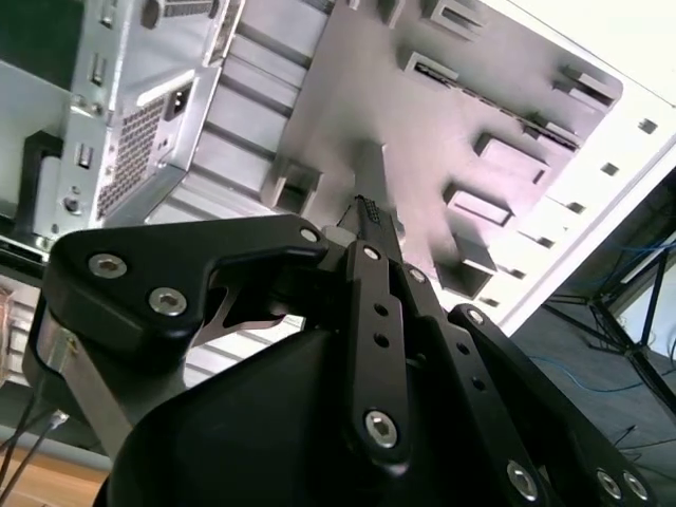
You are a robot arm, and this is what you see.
estimated depth of the surface at (641,176) - 34.5 centimetres
the surface at (526,360) or the surface at (190,172) farther away - The surface at (190,172)
which nearer the surface at (532,200) or the surface at (95,464) - The surface at (532,200)
the surface at (596,152) distance from lens - 33.4 centimetres
